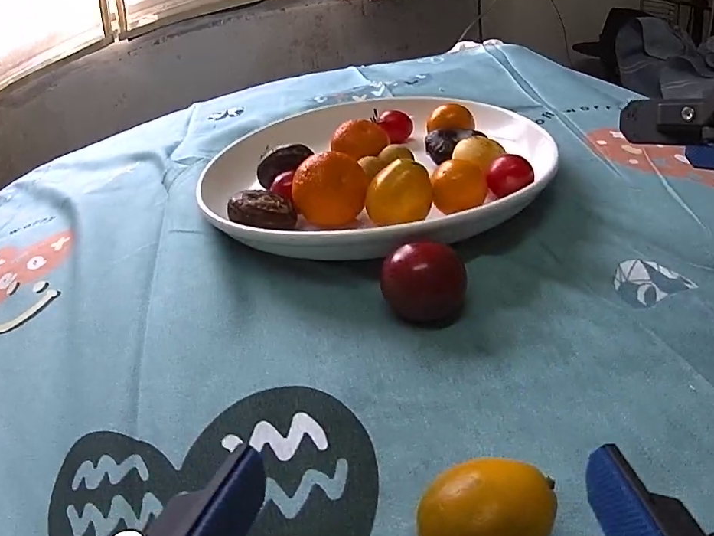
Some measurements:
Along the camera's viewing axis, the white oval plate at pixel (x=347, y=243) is 22.6 cm out.
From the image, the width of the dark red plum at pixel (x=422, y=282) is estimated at 4.0 cm.
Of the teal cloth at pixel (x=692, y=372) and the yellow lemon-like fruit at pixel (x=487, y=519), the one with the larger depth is the teal cloth.
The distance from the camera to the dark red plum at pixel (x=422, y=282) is 20.9 cm.
